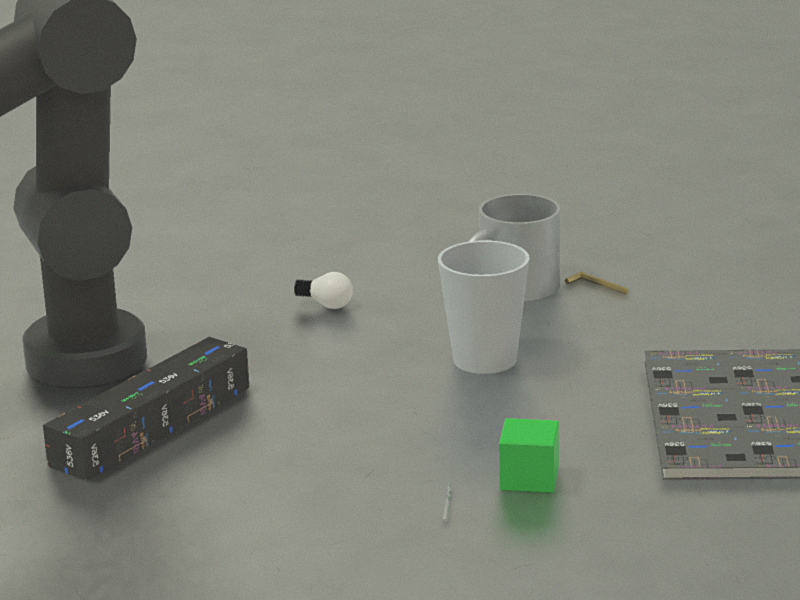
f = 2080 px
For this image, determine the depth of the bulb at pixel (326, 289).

1.98 meters

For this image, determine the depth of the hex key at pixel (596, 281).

2.03 meters

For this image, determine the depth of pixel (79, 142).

1.79 meters

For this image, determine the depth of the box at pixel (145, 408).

1.74 meters

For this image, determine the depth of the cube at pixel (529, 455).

1.65 meters

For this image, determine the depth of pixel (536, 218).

2.04 meters

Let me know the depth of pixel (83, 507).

1.66 meters

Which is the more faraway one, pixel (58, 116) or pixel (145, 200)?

pixel (145, 200)

